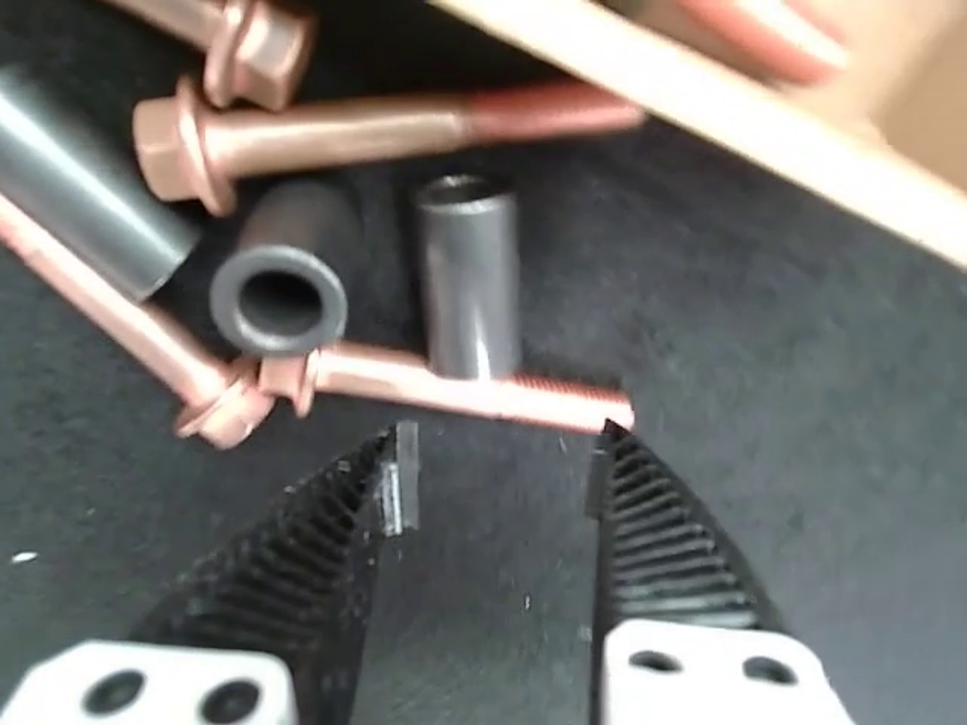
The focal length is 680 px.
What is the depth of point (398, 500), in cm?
12.2
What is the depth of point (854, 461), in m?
0.152
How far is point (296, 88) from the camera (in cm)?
12.7
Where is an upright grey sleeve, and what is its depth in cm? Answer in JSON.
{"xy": [469, 280], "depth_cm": 13.8}
